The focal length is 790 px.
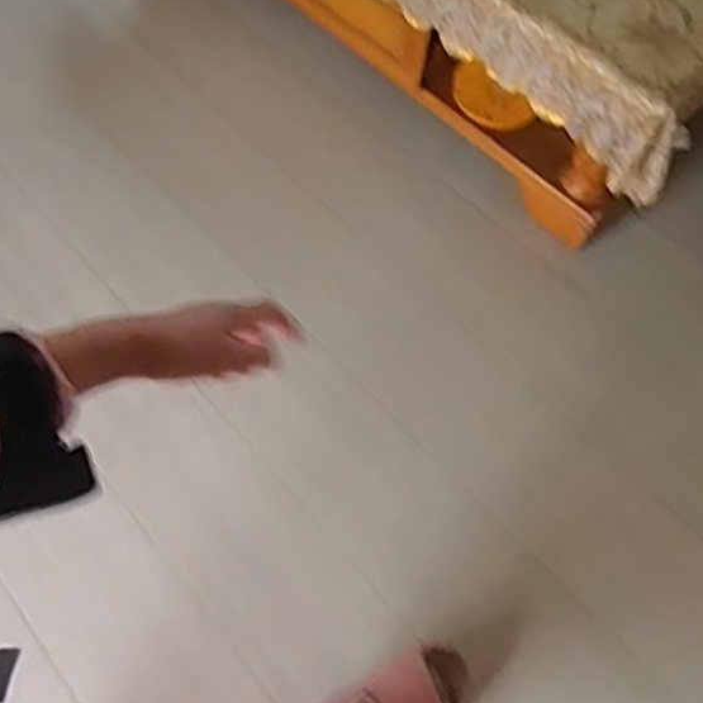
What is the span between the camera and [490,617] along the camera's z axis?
134.0cm

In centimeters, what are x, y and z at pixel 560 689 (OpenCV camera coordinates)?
(30.6, 49.3, 137.0)

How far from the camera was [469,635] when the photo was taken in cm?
132.2

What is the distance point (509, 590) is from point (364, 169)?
78.9 centimetres

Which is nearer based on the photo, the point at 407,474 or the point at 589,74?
the point at 589,74

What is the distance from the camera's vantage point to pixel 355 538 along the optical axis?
4.691 ft

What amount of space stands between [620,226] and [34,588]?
3.685ft

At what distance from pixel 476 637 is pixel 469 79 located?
91.0 cm

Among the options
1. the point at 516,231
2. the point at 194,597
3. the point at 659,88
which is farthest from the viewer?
the point at 516,231

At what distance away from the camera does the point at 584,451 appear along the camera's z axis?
4.632 ft

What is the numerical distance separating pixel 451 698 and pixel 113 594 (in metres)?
0.501

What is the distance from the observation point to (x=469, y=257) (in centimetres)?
149.4

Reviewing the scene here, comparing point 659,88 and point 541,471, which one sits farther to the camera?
point 541,471

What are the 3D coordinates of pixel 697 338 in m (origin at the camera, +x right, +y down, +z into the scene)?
(0.561, -0.040, 1.389)

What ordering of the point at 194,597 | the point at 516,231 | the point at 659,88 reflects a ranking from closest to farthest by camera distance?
the point at 659,88, the point at 194,597, the point at 516,231

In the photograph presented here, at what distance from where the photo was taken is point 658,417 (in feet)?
4.561

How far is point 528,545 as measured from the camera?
1382 mm

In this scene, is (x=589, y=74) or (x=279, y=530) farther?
(x=279, y=530)

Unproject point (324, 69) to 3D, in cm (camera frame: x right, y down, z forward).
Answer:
(-5.7, -59.2, 155.2)

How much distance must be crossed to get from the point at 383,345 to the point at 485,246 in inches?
10.48

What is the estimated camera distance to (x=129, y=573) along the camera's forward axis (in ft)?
4.157

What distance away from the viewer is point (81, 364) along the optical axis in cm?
46.6

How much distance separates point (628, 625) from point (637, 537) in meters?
0.129
